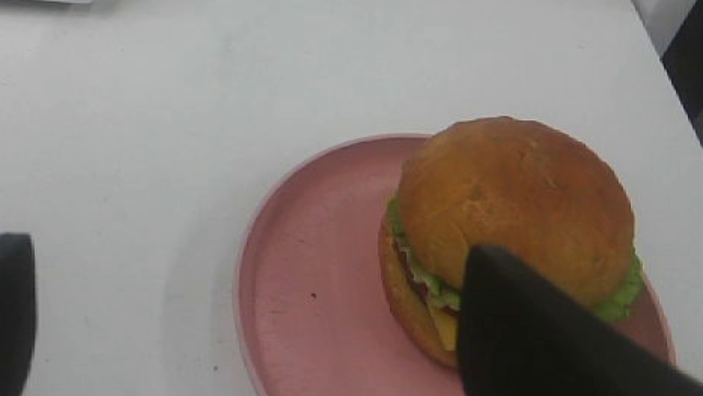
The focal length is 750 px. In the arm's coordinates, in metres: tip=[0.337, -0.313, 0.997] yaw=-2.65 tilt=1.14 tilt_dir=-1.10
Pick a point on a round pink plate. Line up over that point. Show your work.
Round pink plate: pixel (316, 289)
Spot straight below the gripper: below the image
Gap right in the image ≈ 0.043 m
Gap up in the image ≈ 0.150 m
Image right, in the arm's axes = (cos(yaw), sin(yaw)) = (cos(-2.65), sin(-2.65)) = (-0.882, -0.472)
Image up, in the arm's axes = (-sin(yaw), cos(yaw)) = (0.472, -0.882)
Move = gap right × image right + gap up × image up = 0.043 × (-0.882, -0.472) + 0.150 × (0.472, -0.882) = (0.033, -0.153) m
Goal = tip + move = (0.337, -0.313) + (0.033, -0.153) = (0.370, -0.466) m
Distance to move = √(0.033² + (-0.153)²) = 0.157 m
Lined up before moving (within 0.02 m)? 0.157 ≥ 0.02, so no
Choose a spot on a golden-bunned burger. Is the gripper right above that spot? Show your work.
Golden-bunned burger: pixel (512, 205)
Spot straight below the gripper: below the image
Gap right in the image ≈ 0.111 m
Gap up in the image ≈ 0.130 m
Image right, in the arm's axes = (cos(yaw), sin(yaw)) = (cos(-2.65), sin(-2.65)) = (-0.882, -0.472)
Image up, in the arm's axes = (-sin(yaw), cos(yaw)) = (0.472, -0.882)
Move = gap right × image right + gap up × image up = 0.111 × (-0.882, -0.472) + 0.130 × (0.472, -0.882) = (-0.037, -0.167) m
Goal = tip + move = (0.337, -0.313) + (-0.037, -0.167) = (0.300, -0.480) m
Distance to move = √((-0.037)² + (-0.167)²) = 0.171 m
Lined up (within 0.02 m)? 0.171 ≥ 0.02, so no
